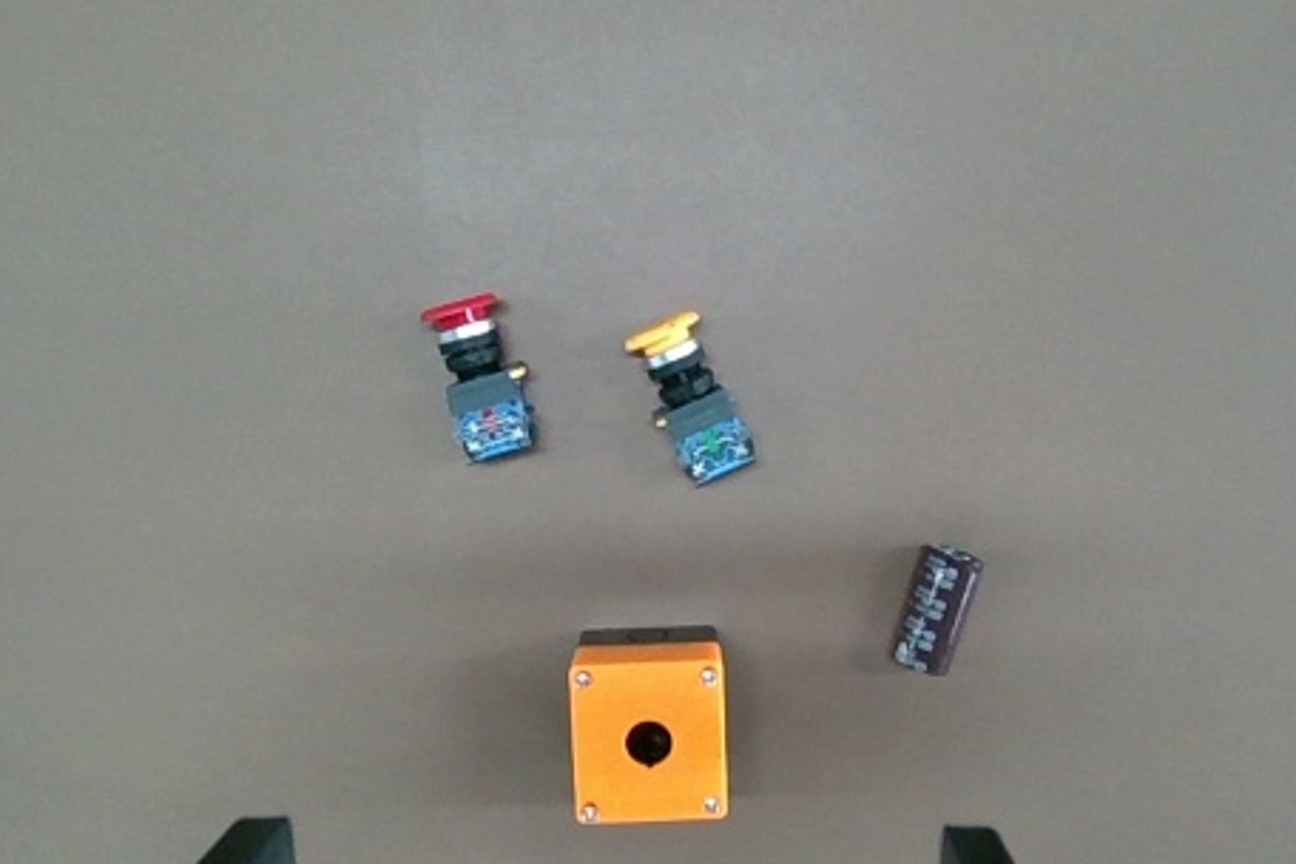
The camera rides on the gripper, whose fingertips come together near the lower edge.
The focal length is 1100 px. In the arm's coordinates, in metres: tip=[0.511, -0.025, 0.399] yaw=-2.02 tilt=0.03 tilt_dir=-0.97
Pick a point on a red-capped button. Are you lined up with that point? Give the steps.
Red-capped button: at (456, 314)
Going straight down, the gripper lands at: (659, 502)
Error right in the picture ≈ -0.094 m
Error up in the picture ≈ 0.096 m
Picture right, in the arm's axes = (cos(yaw), sin(yaw)) = (cos(-2.02), sin(-2.02)) = (-0.434, -0.901)
Picture up, in the arm's axes = (-sin(yaw), cos(yaw)) = (0.901, -0.434)
Move = error right × picture right + error up × picture up = -0.094 × (-0.434, -0.901) + 0.096 × (0.901, -0.434) = (0.127, 0.043) m
New position = tip + move = (0.511, -0.025) + (0.127, 0.043) = (0.638, 0.018) m
Distance to move = √(0.127² + 0.043²) = 0.134 m
Lined up (within 0.02 m)? 0.134 ≥ 0.02, so no
